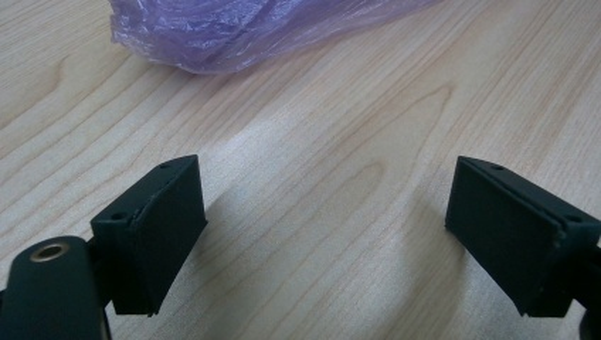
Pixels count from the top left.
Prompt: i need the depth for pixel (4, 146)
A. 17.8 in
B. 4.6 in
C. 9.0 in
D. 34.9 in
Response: B

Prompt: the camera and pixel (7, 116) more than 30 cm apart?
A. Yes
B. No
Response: B

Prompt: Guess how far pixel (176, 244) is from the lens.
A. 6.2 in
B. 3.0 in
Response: B

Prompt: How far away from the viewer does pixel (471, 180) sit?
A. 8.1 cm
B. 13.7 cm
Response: A

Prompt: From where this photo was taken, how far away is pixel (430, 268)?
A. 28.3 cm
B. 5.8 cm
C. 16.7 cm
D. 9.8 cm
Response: D

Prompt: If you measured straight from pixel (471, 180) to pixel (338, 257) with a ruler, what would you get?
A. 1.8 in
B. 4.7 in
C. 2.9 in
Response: A

